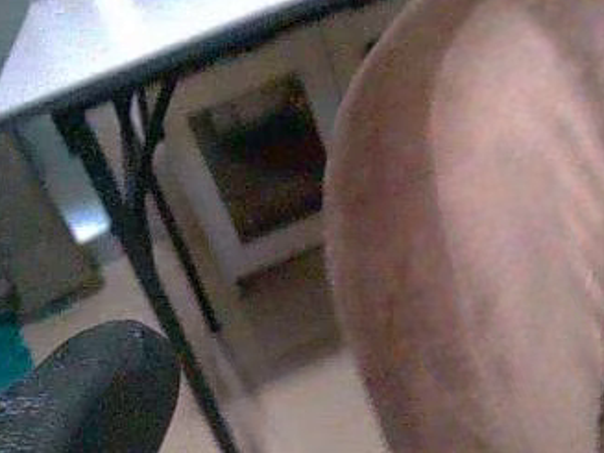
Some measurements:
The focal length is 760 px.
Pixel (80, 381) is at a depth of 7.8 centimetres.
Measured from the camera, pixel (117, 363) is 8.3 centimetres away.
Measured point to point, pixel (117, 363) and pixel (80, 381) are 0.6 centimetres apart.
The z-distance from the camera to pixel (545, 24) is 60.4 centimetres.
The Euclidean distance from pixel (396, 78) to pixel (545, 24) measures 13.8 centimetres.
